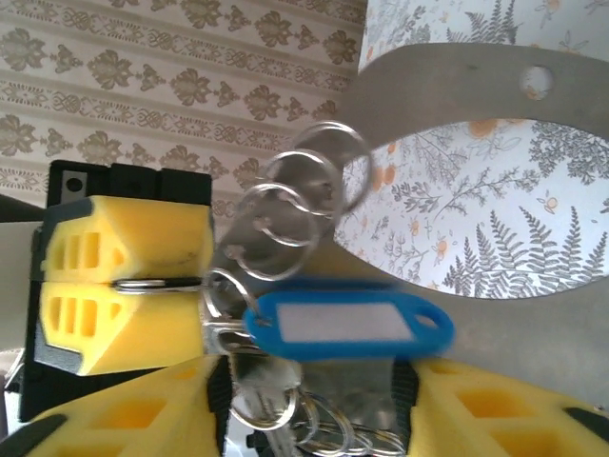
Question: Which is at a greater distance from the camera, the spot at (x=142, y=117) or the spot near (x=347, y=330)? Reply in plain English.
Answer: Of the spot at (x=142, y=117) and the spot near (x=347, y=330), the camera is farther from the spot at (x=142, y=117).

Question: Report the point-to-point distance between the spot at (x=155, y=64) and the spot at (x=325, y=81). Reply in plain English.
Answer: From the spot at (x=155, y=64) to the spot at (x=325, y=81) it is 321 mm.

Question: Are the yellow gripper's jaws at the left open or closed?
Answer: Closed on a metal ring

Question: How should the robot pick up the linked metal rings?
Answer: Grip one ring firmly and lift slowly so the linked rings don't snag.

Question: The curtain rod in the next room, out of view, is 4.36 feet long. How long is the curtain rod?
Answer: The curtain rod is 4.36 feet long.

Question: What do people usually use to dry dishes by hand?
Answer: A tea towel

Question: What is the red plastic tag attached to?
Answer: The plastic tag is blue, not red, and it's attached to a metal ring.

